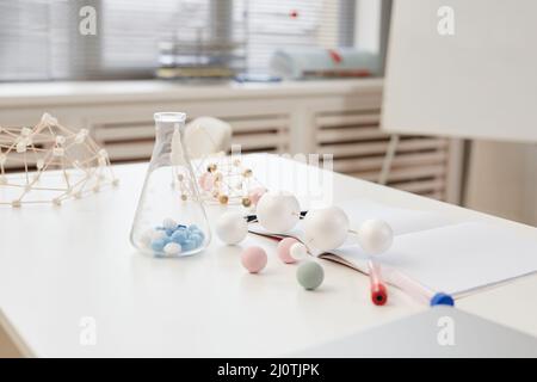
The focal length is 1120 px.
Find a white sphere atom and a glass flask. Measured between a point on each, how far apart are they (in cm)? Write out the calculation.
White sphere atom: pixel (326, 228), depth ≈ 114.1 cm
Glass flask: pixel (170, 197), depth ≈ 116.8 cm
Difference across the image ≈ 16.4 cm
Depth difference = 116.8 - 114.1 = 2.7 cm
Total distance = sqrt(difference across the image^2 + depth difference^2) = sqrt(16.4^2 + 2.7^2) = 16.6 cm
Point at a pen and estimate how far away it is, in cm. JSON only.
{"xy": [418, 289], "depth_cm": 105.8}
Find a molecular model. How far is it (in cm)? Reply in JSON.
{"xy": [224, 182], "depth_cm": 148.7}
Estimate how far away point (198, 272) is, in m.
1.122
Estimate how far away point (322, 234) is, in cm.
114.4
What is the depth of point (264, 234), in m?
1.252
